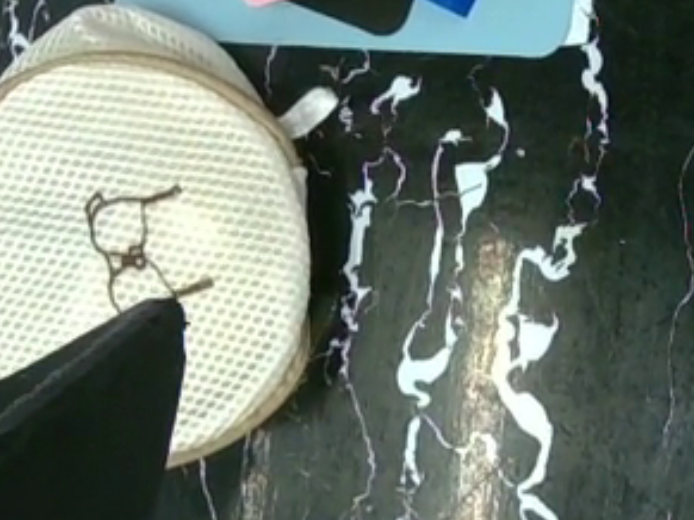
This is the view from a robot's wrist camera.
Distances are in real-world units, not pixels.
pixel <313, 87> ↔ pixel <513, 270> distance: 5 in
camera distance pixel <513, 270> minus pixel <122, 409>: 8 in
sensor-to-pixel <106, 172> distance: 14 in
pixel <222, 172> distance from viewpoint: 14 in
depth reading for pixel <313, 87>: 15 in
